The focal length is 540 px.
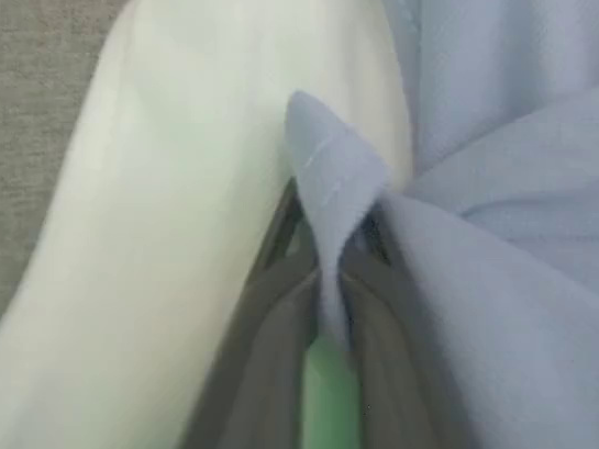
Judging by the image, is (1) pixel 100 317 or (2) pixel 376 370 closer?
(2) pixel 376 370

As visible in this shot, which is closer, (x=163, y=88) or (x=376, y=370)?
(x=376, y=370)

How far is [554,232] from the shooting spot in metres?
0.107

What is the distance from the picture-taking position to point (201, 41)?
0.101m

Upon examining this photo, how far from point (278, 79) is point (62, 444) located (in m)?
0.072

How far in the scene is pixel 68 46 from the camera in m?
0.101

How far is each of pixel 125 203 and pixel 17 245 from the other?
0.019 metres

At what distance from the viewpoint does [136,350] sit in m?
0.092

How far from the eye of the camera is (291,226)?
0.094m

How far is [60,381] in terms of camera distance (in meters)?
0.090

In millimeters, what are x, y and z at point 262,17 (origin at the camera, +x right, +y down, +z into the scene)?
(-8, -42, 104)

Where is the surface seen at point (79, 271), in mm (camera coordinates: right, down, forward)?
(-37, 8, 93)

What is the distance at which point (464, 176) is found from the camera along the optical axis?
0.105 meters

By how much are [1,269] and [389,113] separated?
77mm

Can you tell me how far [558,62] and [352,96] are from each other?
0.045m

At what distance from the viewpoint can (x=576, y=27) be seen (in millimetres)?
110

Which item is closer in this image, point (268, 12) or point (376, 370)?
point (376, 370)

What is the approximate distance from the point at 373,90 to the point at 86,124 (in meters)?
0.056

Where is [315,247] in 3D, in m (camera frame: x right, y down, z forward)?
(0.003, 0.003, 0.088)

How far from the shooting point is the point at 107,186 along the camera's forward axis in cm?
9.6
